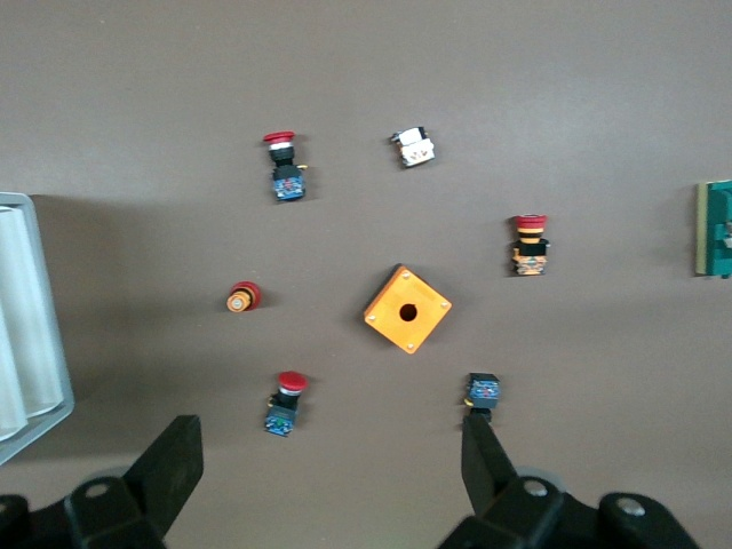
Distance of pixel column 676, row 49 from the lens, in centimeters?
54.5 centimeters, roughly.
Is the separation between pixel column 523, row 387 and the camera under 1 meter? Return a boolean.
true
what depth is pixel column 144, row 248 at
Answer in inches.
21.9 inches.
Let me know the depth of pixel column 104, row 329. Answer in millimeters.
Roughly 570 millimeters.
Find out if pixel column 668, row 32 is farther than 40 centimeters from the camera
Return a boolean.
true
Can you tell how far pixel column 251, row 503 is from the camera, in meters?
Somewhere near 0.621 meters.
